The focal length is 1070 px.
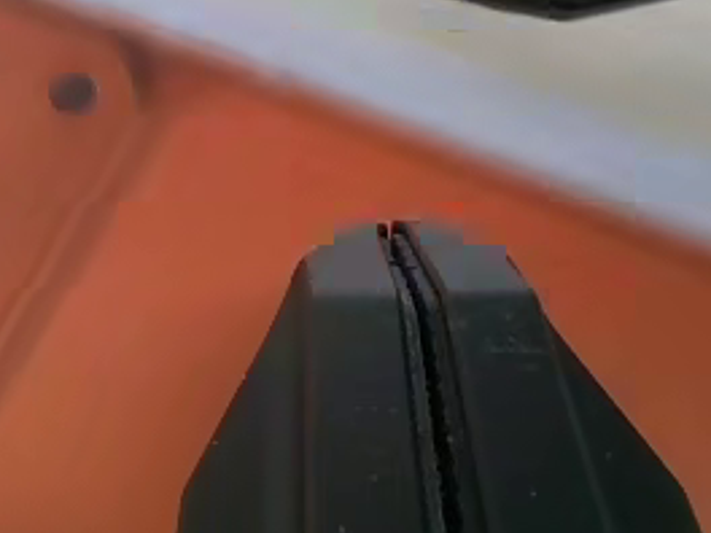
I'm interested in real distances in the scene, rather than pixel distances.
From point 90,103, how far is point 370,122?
3.6 cm

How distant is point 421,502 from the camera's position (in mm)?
63

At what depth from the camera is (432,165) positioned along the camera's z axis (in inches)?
5.13

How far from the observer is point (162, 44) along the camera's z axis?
13.7 cm

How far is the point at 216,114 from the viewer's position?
133 mm

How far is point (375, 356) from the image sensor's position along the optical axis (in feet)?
0.237

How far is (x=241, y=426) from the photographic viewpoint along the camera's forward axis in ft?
0.232

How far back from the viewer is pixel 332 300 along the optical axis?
7.8cm

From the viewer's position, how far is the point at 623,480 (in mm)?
67

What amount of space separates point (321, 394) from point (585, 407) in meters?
0.017

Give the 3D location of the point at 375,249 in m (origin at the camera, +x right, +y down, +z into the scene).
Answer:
(0.002, -0.001, 0.086)

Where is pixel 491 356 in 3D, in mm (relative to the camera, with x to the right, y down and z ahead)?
(9, 6, 72)

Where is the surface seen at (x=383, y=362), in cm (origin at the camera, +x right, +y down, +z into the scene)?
(0.2, 0.6, 7.2)

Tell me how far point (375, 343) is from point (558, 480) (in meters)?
0.015

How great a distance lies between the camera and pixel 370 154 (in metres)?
0.131
